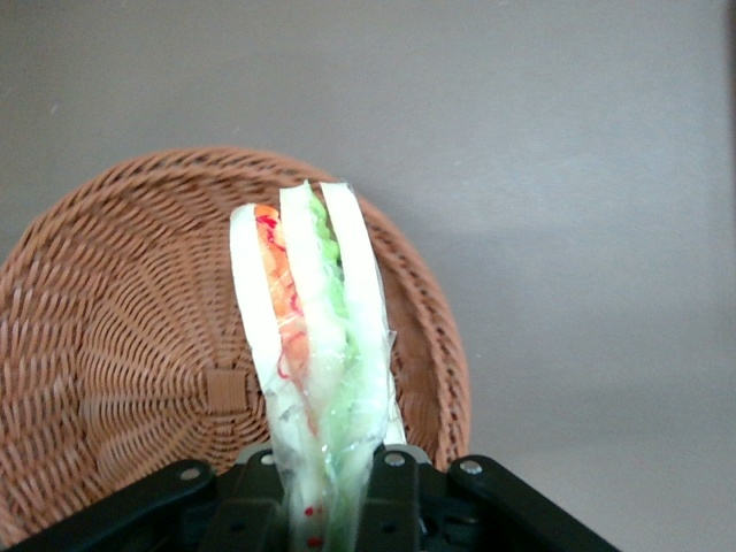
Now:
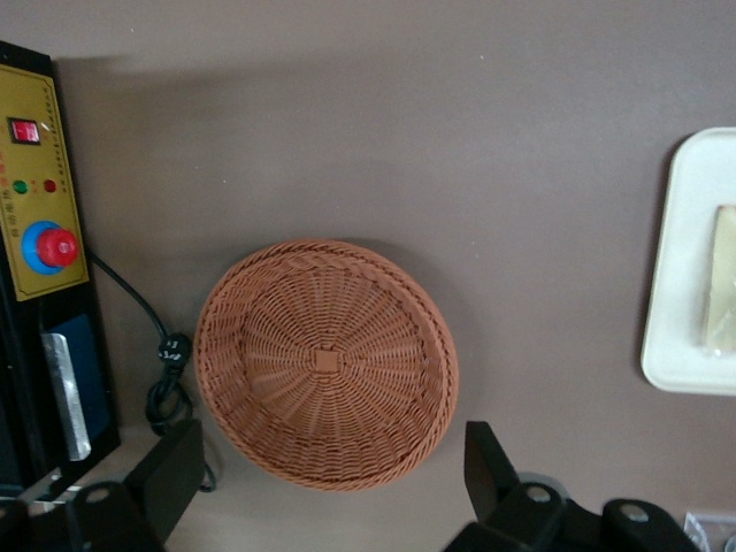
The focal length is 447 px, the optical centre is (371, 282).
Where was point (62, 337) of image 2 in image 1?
out of view
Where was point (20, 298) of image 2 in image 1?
out of view
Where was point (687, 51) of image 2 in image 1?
out of view
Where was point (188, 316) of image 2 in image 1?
out of view
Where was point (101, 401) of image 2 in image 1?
out of view
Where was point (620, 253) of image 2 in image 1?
[690, 151]
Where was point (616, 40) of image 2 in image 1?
out of view
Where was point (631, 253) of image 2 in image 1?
[708, 148]
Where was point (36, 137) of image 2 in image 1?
out of view
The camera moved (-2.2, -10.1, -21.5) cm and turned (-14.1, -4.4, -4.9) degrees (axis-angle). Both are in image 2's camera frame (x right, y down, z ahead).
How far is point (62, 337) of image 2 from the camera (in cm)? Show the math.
Match in image 1: out of view, so can't triangulate
Depth ≈ 46.6 cm
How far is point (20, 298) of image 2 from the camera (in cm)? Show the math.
Match in image 1: out of view, so can't triangulate
Depth ≈ 44.9 cm
